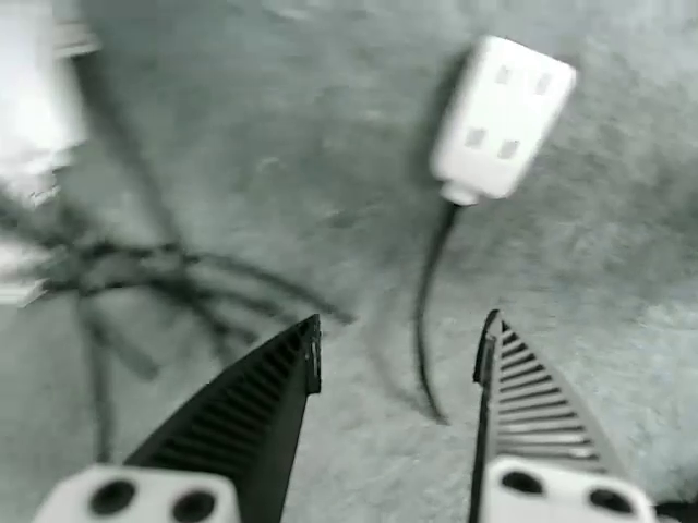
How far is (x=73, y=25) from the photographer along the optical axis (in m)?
0.176

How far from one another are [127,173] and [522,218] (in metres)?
0.160

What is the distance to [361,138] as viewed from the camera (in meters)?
0.188

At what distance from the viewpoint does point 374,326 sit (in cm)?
22.1

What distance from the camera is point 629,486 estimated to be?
72mm

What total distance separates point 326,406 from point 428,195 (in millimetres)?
113

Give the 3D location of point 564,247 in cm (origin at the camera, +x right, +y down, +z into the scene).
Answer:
(8.8, -0.6, 20.3)

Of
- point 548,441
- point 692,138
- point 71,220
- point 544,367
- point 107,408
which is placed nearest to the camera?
point 548,441

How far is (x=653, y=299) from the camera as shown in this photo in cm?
20.9

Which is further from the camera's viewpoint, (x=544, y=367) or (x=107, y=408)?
(x=107, y=408)

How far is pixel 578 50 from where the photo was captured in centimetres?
17.3

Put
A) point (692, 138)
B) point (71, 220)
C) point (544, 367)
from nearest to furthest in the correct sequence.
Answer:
point (544, 367), point (692, 138), point (71, 220)

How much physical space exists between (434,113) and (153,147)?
0.109 meters

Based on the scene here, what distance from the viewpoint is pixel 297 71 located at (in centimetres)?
17.9

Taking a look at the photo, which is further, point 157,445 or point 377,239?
point 377,239

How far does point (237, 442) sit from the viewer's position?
88 millimetres

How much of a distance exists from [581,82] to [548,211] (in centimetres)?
4.9

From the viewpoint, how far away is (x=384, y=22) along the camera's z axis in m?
0.171

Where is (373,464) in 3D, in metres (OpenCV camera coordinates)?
(0.012, 0.102, 0.251)

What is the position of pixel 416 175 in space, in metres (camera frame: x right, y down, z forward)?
(0.026, -0.034, 0.193)

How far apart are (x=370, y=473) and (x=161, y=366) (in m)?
0.117

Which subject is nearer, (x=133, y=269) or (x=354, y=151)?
(x=354, y=151)

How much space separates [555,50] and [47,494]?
1.066 ft
